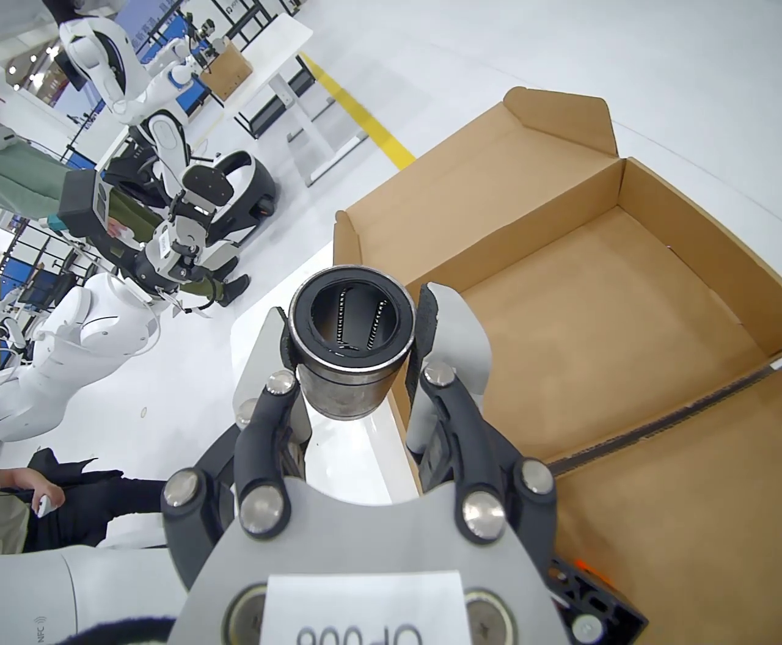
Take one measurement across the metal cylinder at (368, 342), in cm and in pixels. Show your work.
Real size ≈ 4.4 cm
Endpoints: (292, 342), (412, 342)
Size in the image = 412 - 292 = 120 px
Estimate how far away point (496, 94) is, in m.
1.265
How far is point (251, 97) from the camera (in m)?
1.460
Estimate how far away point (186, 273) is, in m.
0.313
